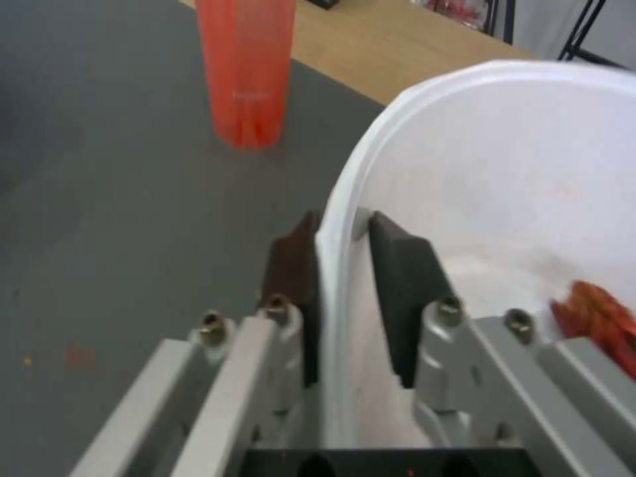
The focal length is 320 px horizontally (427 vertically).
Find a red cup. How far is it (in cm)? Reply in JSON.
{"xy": [246, 34], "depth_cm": 19.3}
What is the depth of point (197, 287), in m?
0.176
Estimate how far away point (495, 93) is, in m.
0.157
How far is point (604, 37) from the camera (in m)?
2.124
